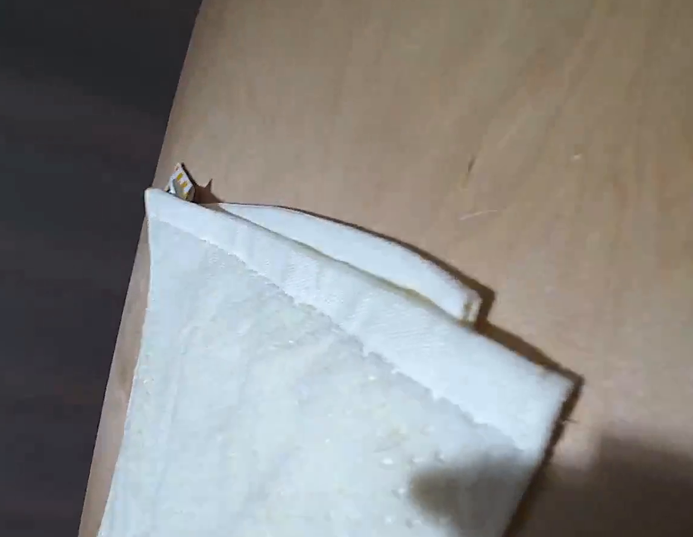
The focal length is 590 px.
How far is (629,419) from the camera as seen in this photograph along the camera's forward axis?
10.8cm

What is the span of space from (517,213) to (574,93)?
0.030 m

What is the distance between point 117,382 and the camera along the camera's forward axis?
0.490 m

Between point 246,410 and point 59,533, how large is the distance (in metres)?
1.097

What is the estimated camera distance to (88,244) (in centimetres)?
97.8

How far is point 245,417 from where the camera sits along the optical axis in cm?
22.9

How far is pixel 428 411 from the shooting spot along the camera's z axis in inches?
5.68

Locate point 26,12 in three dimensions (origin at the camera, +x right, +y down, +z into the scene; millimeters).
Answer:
(-466, -390, 855)

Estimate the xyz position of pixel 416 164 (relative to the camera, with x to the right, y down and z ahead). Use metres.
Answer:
(0.021, -0.033, 0.187)

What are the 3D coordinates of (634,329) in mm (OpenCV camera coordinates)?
(56, 10, 112)

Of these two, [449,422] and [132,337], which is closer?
[449,422]

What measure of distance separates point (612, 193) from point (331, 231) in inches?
4.24

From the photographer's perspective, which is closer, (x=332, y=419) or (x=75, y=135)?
(x=332, y=419)

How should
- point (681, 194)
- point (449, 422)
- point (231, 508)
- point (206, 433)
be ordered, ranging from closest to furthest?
point (681, 194)
point (449, 422)
point (231, 508)
point (206, 433)

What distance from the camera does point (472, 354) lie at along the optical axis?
0.448 ft

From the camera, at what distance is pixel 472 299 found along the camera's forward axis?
0.474ft

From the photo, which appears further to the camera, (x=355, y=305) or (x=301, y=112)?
(x=301, y=112)

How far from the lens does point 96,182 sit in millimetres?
960

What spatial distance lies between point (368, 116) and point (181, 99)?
305 mm

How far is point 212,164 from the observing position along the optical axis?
370 mm

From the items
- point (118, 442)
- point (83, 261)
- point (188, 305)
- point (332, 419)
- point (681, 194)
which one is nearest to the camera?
point (681, 194)

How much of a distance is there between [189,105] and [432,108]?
1.012 ft

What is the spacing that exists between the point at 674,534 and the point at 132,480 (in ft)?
1.121
